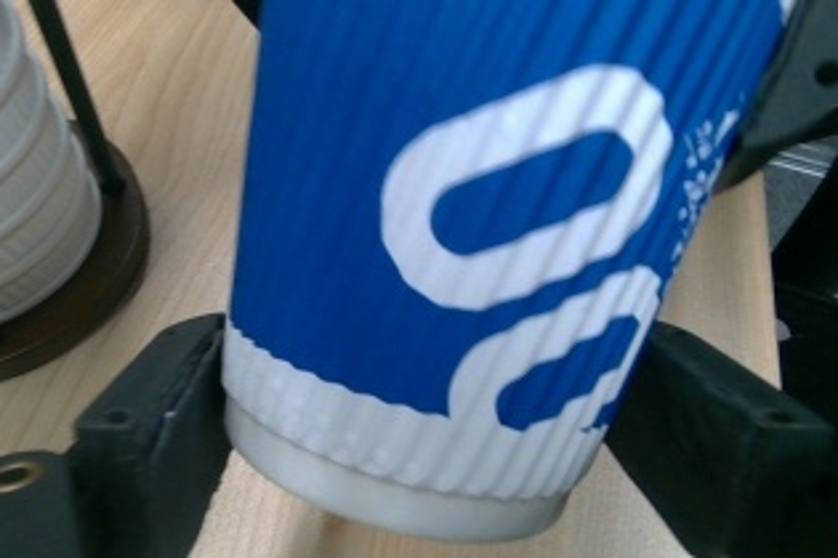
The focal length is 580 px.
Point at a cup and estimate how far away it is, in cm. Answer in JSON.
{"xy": [490, 139], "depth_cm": 5.4}
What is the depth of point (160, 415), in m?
0.071
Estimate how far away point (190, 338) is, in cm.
8.9
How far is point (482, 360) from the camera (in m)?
0.063
